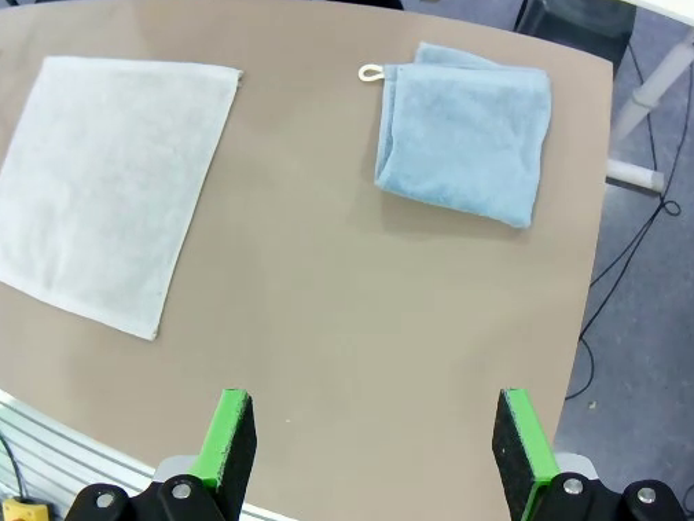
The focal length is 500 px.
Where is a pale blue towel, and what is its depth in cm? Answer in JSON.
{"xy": [463, 131], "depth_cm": 49.9}
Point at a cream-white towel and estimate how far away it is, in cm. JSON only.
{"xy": [103, 187], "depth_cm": 56.3}
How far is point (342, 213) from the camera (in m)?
0.524
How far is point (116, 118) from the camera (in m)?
0.575
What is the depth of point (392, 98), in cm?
52.3
